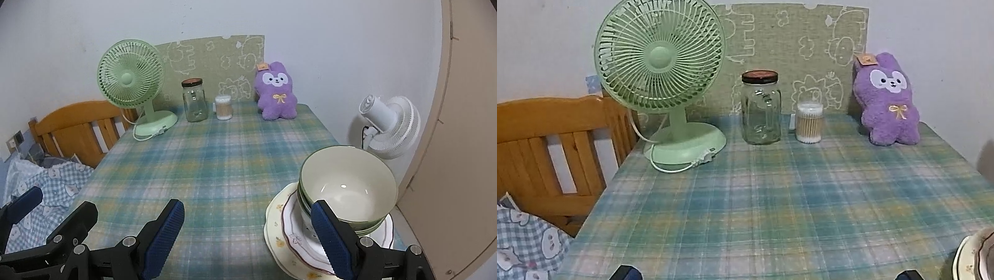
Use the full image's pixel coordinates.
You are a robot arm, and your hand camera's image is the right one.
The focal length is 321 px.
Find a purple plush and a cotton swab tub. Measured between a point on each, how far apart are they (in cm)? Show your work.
Purple plush: pixel (890, 101), depth ≈ 61.9 cm
Cotton swab tub: pixel (810, 122), depth ≈ 62.8 cm
Offset across the image ≈ 17.9 cm
Depth offset = 62.8 − 61.9 = 0.9 cm
Total distance = √(offset across the image² + depth offset²) = √(17.9² + 0.9²) = 17.9 cm
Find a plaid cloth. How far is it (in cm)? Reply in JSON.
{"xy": [763, 232], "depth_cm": 41.3}
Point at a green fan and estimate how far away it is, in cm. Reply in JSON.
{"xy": [664, 75], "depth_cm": 46.1}
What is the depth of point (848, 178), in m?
0.53
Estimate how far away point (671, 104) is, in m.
0.52
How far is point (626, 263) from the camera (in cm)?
36.0
